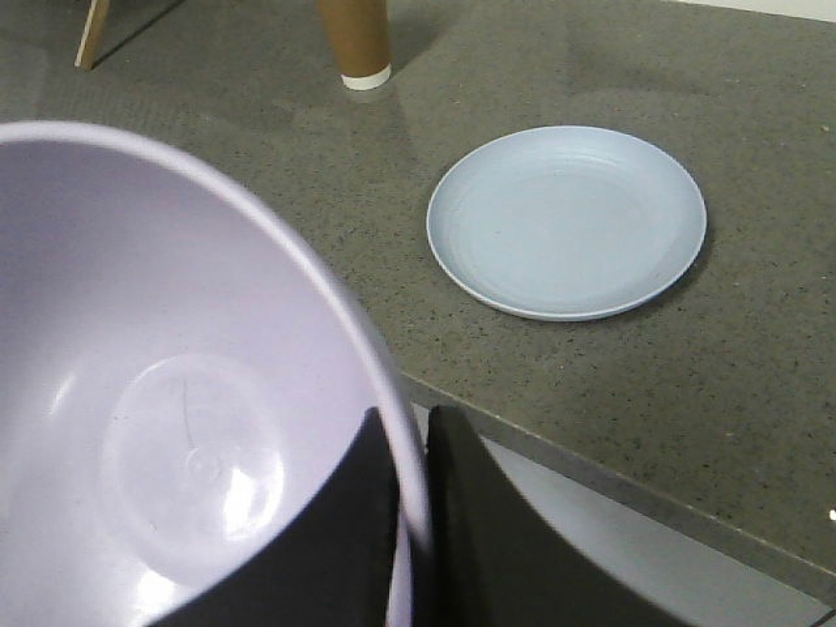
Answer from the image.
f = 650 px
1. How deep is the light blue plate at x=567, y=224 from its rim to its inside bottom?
2.2 centimetres
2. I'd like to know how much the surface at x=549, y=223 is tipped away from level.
2 degrees
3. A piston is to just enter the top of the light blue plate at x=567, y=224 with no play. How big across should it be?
20.8 centimetres
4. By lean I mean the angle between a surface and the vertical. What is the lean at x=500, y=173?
68 degrees
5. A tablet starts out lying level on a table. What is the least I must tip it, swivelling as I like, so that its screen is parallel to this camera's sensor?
39 degrees
